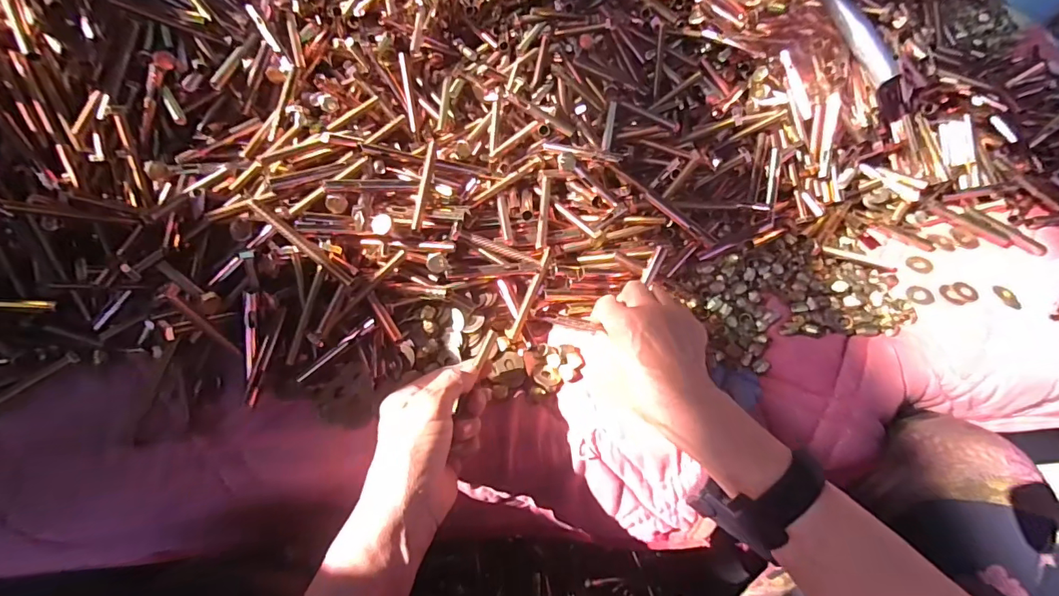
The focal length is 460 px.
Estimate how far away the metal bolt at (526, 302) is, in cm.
43.2
